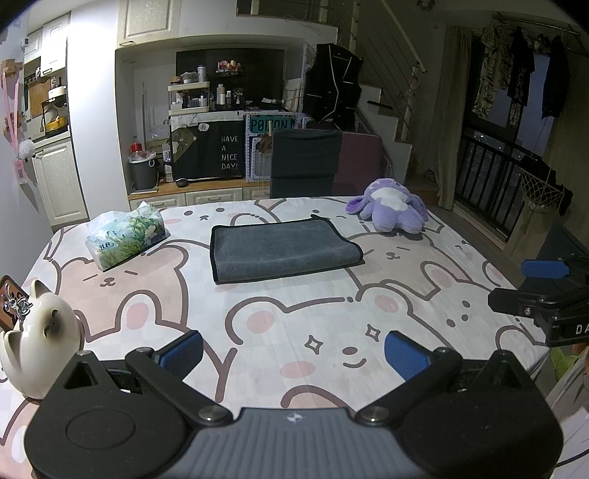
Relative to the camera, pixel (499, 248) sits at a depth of 220.0 centimetres.
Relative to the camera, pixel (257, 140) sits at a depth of 201.2 centimetres.
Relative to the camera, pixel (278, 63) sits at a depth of 195.9 centimetres.
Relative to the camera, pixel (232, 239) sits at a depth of 58.9 centimetres.
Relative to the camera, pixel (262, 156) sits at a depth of 210.6 centimetres.
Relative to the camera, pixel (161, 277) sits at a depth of 49.0 centimetres.
